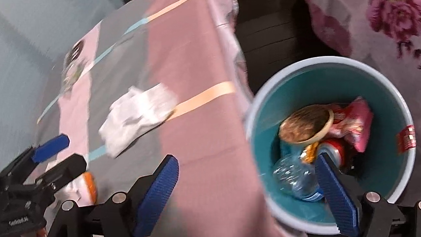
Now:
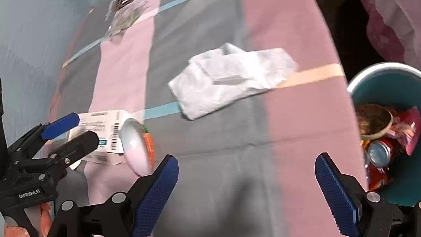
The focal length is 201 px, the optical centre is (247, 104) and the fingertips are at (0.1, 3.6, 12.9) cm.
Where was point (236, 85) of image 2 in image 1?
[136, 124]
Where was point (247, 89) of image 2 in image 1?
[140, 126]
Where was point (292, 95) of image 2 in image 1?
[181, 123]
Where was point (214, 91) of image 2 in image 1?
[123, 132]
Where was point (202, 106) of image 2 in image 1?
[116, 146]
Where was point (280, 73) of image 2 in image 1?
[164, 106]
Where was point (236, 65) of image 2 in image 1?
[133, 107]
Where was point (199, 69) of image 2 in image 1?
[116, 113]
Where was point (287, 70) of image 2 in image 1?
[169, 102]
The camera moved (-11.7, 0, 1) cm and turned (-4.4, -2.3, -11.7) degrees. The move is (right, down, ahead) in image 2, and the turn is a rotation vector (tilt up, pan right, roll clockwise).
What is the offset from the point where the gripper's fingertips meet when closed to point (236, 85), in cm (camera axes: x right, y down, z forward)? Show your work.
In image 1: (136, 124)
Lens distortion: too large to triangulate
Depth by eye: about 21.4 cm
Right of the camera = (x - centre x) * depth / focal length = (236 - 247) * 21.4 / 201 = -1.2 cm
Down from the camera = (y - centre y) * depth / focal length = (85 - 104) * 21.4 / 201 = -2.0 cm
From the fingertips = (right, down, depth) - fingertips = (-1.2, -2.0, 21.4) - (0.1, 3.6, 12.9) = (-1.3, -5.6, 8.5) cm
Would closing now pinch that exact spot? no
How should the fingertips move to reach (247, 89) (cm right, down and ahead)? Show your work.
In image 1: (140, 126)
Lens distortion: too large to triangulate
Depth by eye: about 21.0 cm
Right of the camera = (x - centre x) * depth / focal length = (247 - 247) * 21.0 / 201 = 0.0 cm
Down from the camera = (y - centre y) * depth / focal length = (89 - 104) * 21.0 / 201 = -1.6 cm
From the fingertips = (right, down, depth) - fingertips = (0.0, -1.6, 21.0) - (0.1, 3.6, 12.9) = (-0.1, -5.2, 8.1) cm
Would closing now pinch that exact spot? no
